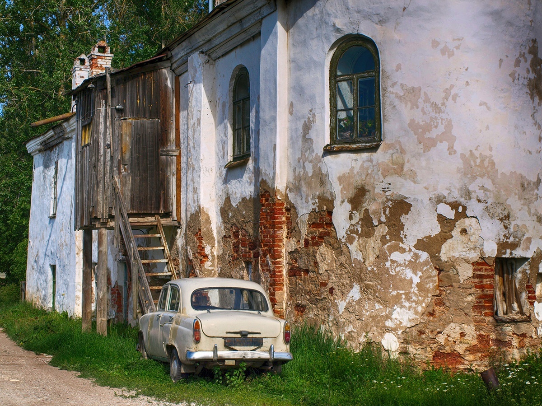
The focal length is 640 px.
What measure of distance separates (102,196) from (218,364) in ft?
22.6

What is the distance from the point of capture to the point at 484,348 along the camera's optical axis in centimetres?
932

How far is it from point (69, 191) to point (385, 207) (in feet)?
42.4

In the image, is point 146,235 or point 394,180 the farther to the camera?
point 146,235

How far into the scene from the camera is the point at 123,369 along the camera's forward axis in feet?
33.1

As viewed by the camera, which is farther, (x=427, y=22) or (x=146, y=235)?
(x=146, y=235)

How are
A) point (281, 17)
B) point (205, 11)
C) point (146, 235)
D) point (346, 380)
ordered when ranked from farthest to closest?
1. point (205, 11)
2. point (146, 235)
3. point (281, 17)
4. point (346, 380)

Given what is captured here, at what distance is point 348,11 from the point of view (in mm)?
10359

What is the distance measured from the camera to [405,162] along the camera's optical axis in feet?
32.1

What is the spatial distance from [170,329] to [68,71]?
2262 centimetres

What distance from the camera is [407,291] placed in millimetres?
9609

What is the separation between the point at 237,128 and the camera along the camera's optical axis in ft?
43.1

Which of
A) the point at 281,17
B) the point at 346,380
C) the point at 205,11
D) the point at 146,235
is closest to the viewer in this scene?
the point at 346,380

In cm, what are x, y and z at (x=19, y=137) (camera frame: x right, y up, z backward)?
(-1177, 308, -2997)

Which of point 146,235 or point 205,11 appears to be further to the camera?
point 205,11

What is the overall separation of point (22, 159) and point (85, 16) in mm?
7356

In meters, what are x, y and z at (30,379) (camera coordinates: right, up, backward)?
(-3.66, -2.68, -9.76)

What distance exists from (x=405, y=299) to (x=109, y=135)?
796 cm

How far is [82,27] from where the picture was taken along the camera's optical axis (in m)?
29.8

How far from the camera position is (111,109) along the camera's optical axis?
1452cm

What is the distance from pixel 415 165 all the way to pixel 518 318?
2.71 metres

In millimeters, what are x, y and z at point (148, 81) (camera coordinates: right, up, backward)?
(-2847, 2842, -14945)

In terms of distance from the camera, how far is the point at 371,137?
33.4 ft
